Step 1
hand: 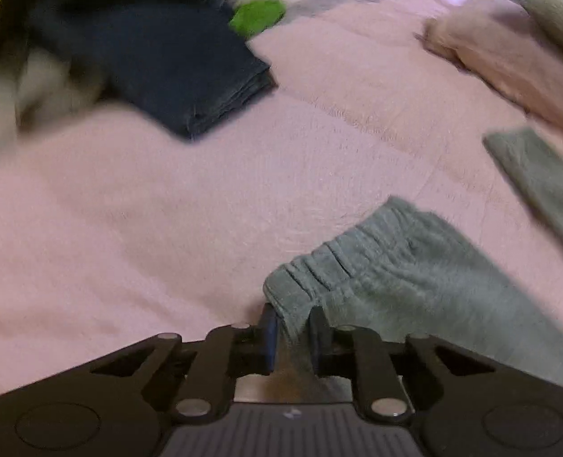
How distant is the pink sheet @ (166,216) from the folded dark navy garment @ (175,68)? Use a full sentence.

The segment joining the folded dark navy garment @ (175,68) and the pink sheet @ (166,216) has a length of 167mm.

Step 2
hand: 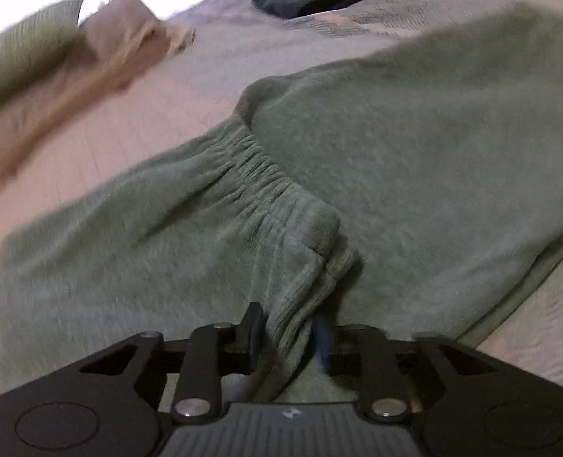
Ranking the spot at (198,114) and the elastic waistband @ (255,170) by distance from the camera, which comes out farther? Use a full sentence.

Checking the spot at (198,114) against the elastic waistband @ (255,170), the farther from the camera turns out to be the spot at (198,114).

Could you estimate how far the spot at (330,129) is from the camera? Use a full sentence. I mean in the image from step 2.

In camera coordinates, the spot at (330,129) has a depth of 228mm.

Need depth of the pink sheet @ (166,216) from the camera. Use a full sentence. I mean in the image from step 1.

From the lens, the pink sheet @ (166,216) is about 236mm away.

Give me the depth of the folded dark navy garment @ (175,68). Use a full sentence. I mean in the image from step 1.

The camera's distance to the folded dark navy garment @ (175,68) comes out to 300mm.

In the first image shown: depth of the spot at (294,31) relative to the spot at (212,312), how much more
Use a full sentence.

The camera's distance to the spot at (294,31) is greater than its distance to the spot at (212,312) by 321mm.

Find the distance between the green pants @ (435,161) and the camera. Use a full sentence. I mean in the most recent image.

The green pants @ (435,161) sit 190mm from the camera.

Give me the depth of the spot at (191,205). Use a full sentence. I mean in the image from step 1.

The spot at (191,205) appears at a camera distance of 246mm.

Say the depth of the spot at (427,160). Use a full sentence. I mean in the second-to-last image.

Measured from the camera, the spot at (427,160) is 334mm away.

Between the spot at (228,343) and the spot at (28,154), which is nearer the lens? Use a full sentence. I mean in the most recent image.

Between the spot at (28,154) and the spot at (228,343), the one closer to the camera is the spot at (228,343).

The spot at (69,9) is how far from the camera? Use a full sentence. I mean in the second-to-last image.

The picture puts the spot at (69,9) at a depth of 259mm.

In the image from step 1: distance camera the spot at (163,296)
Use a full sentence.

The range from the camera to the spot at (163,296) is 195mm.

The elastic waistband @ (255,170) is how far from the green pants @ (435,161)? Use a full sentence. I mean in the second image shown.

The green pants @ (435,161) and the elastic waistband @ (255,170) sit about 111mm from each other.

